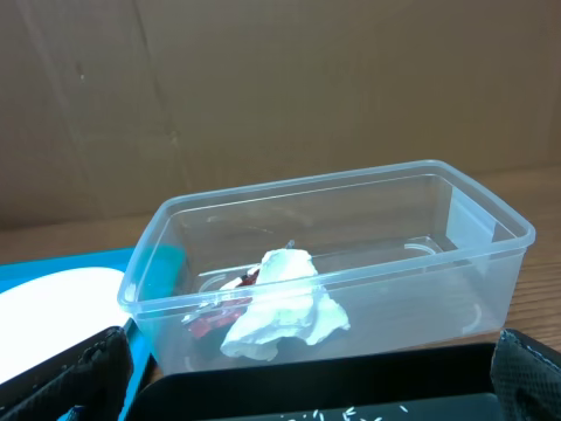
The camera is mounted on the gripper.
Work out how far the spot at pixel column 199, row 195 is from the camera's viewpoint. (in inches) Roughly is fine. 17 inches.
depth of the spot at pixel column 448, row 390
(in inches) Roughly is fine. 10 inches.
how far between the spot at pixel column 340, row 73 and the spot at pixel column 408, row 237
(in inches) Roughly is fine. 10 inches.
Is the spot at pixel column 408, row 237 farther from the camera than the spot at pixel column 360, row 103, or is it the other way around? The spot at pixel column 360, row 103.
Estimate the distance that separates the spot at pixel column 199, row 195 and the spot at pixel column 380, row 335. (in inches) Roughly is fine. 9 inches.
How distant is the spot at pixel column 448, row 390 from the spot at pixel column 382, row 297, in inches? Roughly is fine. 3 inches.
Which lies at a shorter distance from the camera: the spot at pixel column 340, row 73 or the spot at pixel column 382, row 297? The spot at pixel column 382, row 297.
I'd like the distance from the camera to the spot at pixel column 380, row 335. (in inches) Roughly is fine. 12 inches.
